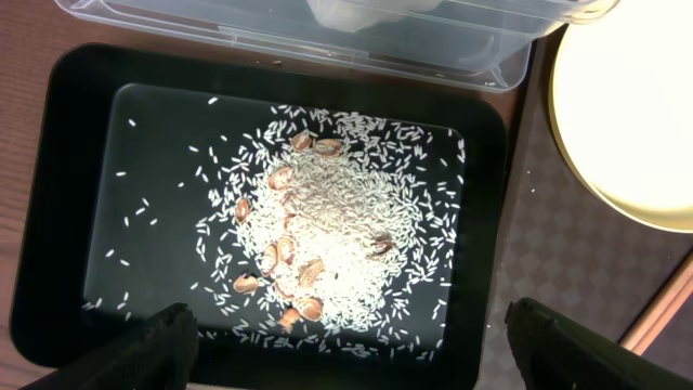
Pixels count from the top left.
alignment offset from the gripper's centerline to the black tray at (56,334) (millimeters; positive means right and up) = (-180, -99)
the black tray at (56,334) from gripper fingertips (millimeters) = 222
